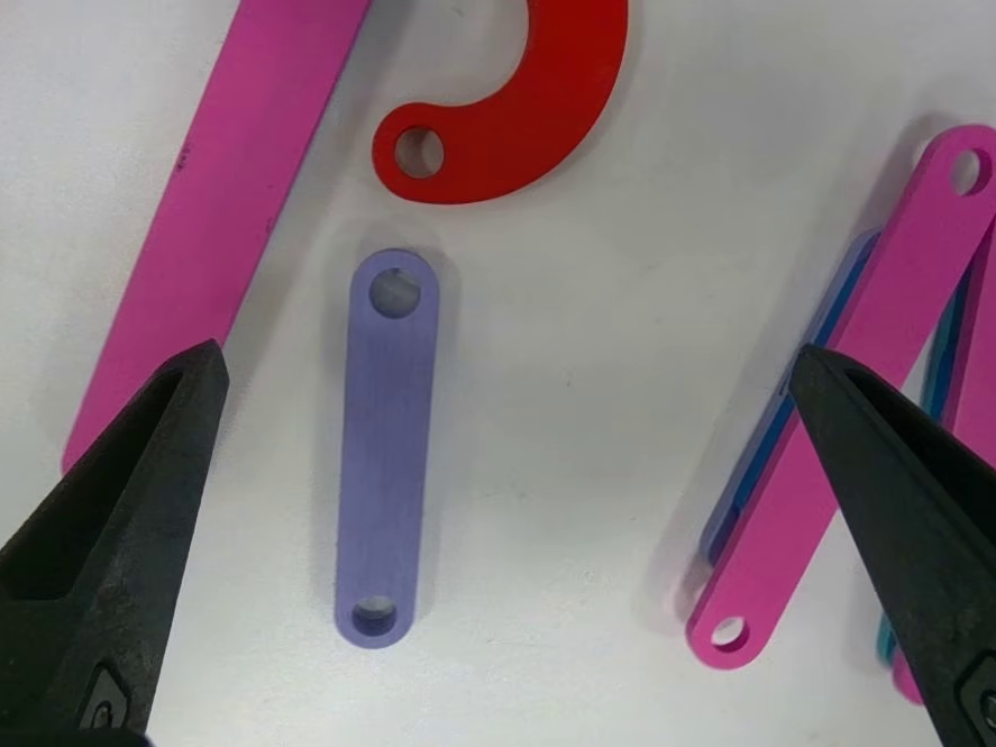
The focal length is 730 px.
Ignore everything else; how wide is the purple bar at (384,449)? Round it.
2 centimeters.
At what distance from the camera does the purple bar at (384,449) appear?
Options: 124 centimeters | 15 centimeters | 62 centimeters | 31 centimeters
15 centimeters
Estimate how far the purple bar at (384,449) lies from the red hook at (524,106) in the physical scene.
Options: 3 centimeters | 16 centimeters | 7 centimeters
7 centimeters
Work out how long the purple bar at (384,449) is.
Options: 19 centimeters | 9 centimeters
9 centimeters
